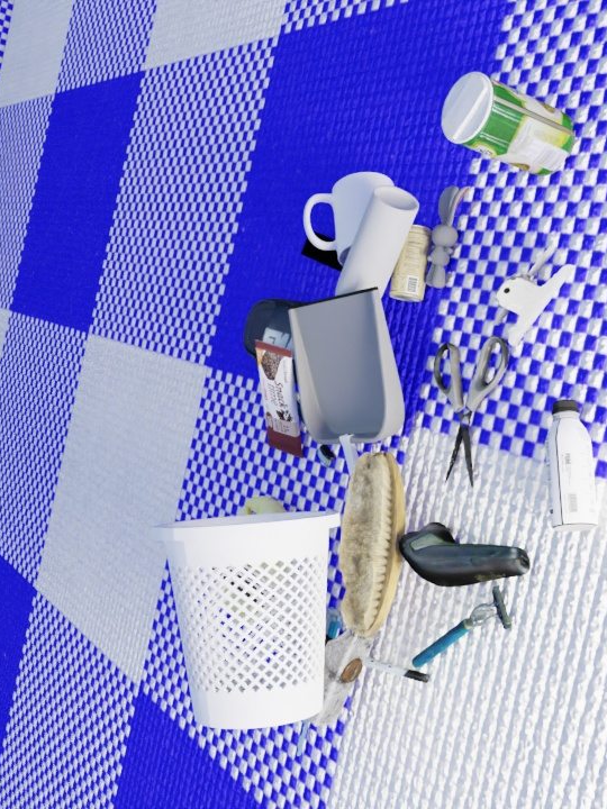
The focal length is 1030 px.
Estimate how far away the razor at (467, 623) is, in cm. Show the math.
Opposite edges: (413, 668), (501, 588)
Physical size parallel to the image plane ~ 11.8 cm
Size in pixels = sqrt((501 - 413)**2 + (668 - 588)**2) = 119 px
Depth = focal length * physical size / size in pixels = 1030 * 11.8 / 119 = 102.1 cm
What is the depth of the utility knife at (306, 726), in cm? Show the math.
Opposite edges: (336, 609), (302, 754)
Physical size parallel to the image plane ~ 17.4 cm
Size in pixels = sqrt((336 - 302)**2 + (754 - 609)**2) = 149 px
Depth = focal length * physical size / size in pixels = 1030 * 17.4 / 149 = 120.3 cm
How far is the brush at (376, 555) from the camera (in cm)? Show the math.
Opposite edges: (380, 451), (361, 636)
Physical size parallel to the image plane ~ 19.3 cm
Size in pixels = sqrt((380 - 361)**2 + (636 - 451)**2) = 186 px
Depth = focal length * physical size / size in pixels = 1030 * 19.3 / 186 = 106.9 cm
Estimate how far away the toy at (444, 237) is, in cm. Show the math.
Opposite edges: (454, 185), (434, 288)
Physical size parallel to the image plane ~ 11.3 cm
Size in pixels = sqrt((454 - 434)**2 + (288 - 185)**2) = 105 px
Depth = focal length * physical size / size in pixels = 1030 * 11.3 / 105 = 110.8 cm
